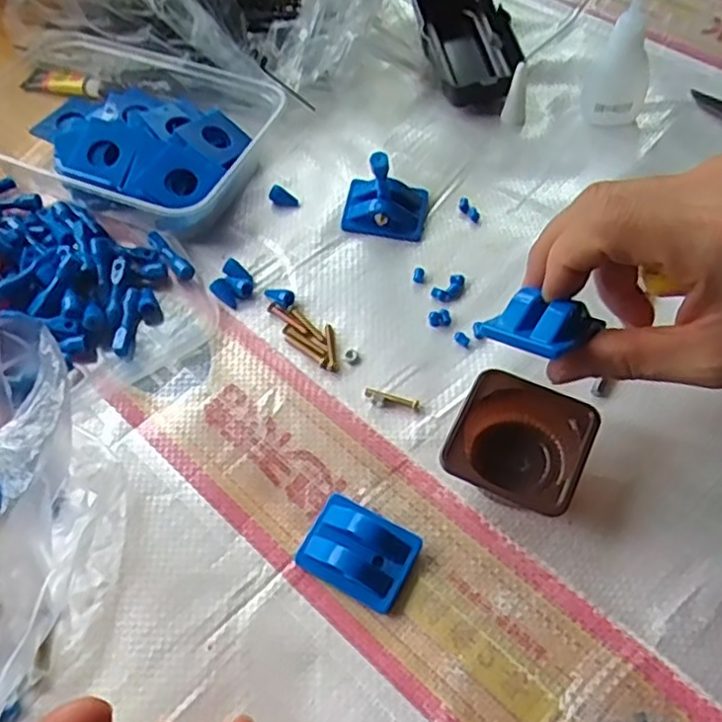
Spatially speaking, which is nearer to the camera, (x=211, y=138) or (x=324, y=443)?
(x=324, y=443)

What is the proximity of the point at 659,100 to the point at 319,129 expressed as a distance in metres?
0.212

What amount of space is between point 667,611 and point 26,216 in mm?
380

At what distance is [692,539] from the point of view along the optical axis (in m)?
0.293

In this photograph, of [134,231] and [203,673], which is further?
[134,231]

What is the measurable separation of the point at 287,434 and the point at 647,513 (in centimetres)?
16.1

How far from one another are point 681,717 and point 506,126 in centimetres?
32.6

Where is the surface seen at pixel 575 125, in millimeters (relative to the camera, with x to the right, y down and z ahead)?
(130, -142, 430)

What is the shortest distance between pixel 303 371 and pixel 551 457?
12.3 cm

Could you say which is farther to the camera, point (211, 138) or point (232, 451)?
point (211, 138)

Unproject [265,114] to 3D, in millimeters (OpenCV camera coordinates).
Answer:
(-57, -148, 424)

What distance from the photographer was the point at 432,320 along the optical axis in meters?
0.358

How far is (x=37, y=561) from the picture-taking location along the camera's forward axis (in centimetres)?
25.7

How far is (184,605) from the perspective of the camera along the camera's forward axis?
0.290 metres

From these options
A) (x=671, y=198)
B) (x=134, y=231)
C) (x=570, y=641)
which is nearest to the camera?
(x=671, y=198)

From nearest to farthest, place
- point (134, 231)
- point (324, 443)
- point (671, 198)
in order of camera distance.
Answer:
point (671, 198) → point (324, 443) → point (134, 231)

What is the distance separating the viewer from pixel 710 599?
28.0cm

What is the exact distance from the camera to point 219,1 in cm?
41.8

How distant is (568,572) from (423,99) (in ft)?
0.982

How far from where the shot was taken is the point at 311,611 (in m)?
0.287

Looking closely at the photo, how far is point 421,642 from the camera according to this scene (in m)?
0.278

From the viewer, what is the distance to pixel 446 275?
1.223 ft

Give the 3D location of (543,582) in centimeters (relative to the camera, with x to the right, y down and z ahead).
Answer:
(7.3, 8.9, 28.5)
